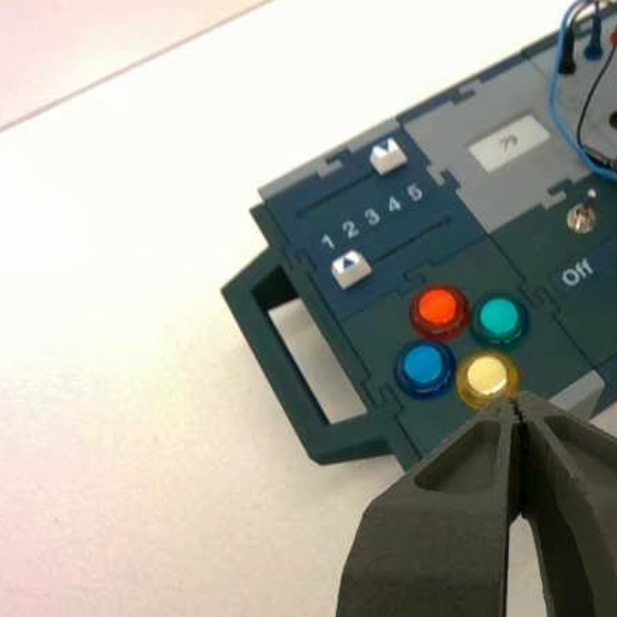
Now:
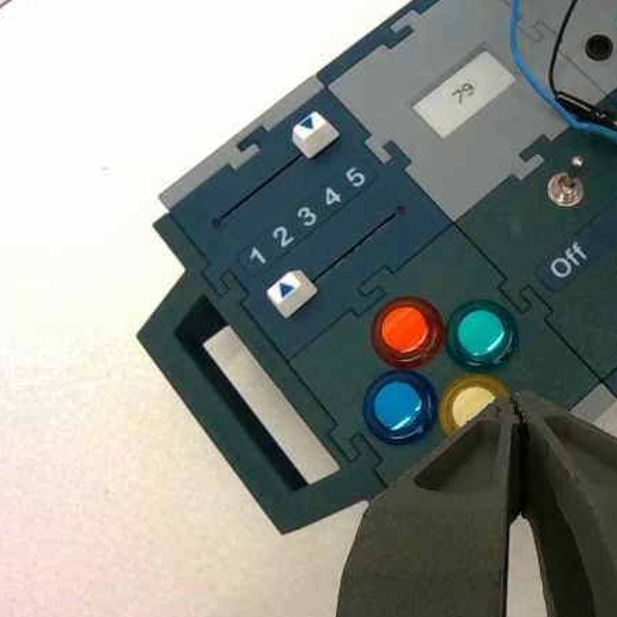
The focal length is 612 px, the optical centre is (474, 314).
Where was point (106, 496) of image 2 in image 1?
[154, 443]
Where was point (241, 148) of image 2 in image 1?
[328, 162]
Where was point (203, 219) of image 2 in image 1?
[289, 210]
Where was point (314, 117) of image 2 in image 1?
[390, 143]
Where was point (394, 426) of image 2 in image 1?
[418, 382]
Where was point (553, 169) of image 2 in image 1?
[573, 203]
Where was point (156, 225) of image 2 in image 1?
[252, 211]
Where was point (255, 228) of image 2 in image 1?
[329, 221]
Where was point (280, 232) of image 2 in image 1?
[348, 226]
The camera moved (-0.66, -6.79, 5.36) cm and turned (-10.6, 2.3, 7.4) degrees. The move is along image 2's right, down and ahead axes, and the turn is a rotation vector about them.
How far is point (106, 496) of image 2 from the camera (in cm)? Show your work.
Same point in image 1: (154, 443)
Lens distortion: small
With the camera's turn undone = (154, 443) rotated by (10.6, -2.3, -7.4) degrees = (144, 371)
Shift in y = 371 - 496 = -125 px
Pixels from centre = 371 - 314 = 57 px
Depth = (focal length × move down - pixels from centre × move ahead) / shift = (612 × (-6.79) - 57 × 5.36) / (-125) = (-4155.48 - 305.52) / (-125) = -4461 / (-125) = 35.7 cm
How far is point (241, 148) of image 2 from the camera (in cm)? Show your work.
Same point in image 1: (328, 162)
Lens distortion: small
With the camera's turn undone = (328, 162) rotated by (10.6, -2.3, -7.4) degrees = (264, 56)
Shift in y = 56 - 148 = -92 px
Pixels from centre = 56 - 314 = -258 px
Depth = (focal length × move down - pixels from centre × move ahead) / shift = (612 × (-6.79) - (-258) × 5.36) / (-92) = (-4155.48 - (-1382.88)) / (-92) = -2772.6 / (-92) = 30.1 cm
